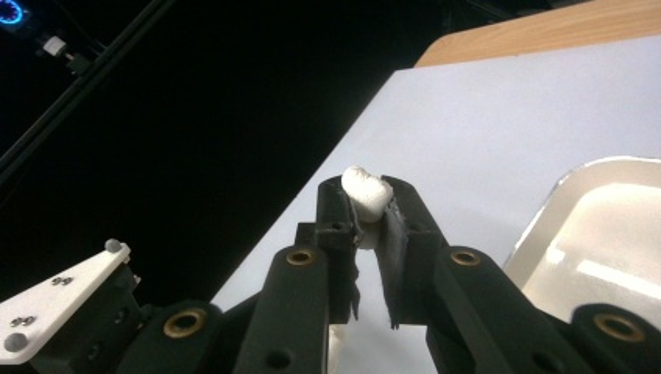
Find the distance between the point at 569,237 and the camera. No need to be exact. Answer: about 210 millimetres
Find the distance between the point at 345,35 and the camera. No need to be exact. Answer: about 1045 millimetres
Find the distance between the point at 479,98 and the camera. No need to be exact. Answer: about 352 millimetres
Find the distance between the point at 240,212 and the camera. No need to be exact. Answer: about 1014 millimetres
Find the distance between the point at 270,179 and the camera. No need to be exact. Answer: about 1031 millimetres
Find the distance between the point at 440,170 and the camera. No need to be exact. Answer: about 326 millimetres
